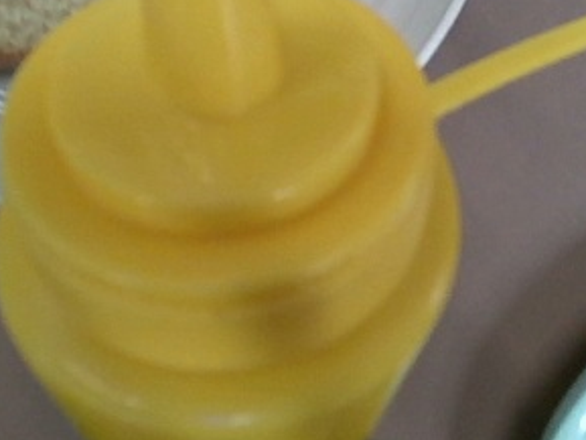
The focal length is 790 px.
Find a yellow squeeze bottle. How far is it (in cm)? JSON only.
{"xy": [228, 234], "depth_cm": 6.7}
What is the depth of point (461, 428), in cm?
27.0
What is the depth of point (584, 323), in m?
0.261
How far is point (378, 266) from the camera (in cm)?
7.2
